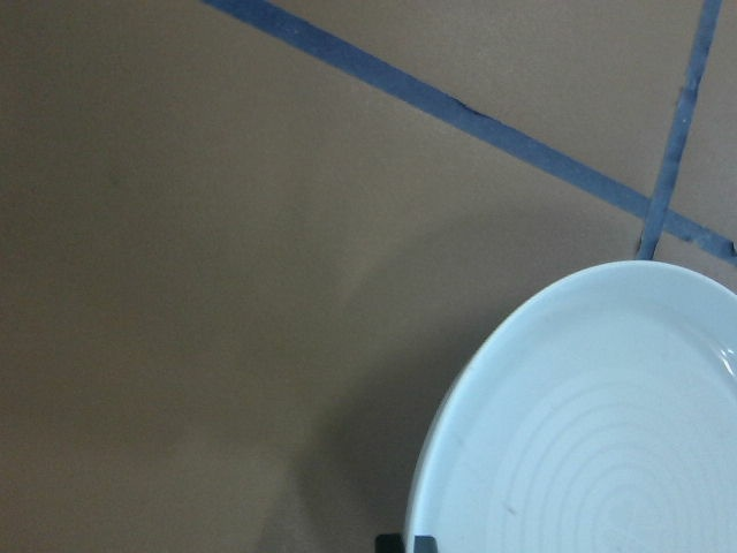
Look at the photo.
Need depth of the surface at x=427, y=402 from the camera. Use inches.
7.6in
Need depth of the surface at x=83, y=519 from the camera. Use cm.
15.7cm
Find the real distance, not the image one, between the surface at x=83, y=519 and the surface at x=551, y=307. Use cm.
15.8cm
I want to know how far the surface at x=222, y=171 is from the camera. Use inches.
6.6in
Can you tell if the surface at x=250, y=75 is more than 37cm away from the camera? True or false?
false
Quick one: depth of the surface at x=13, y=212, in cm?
15.0cm
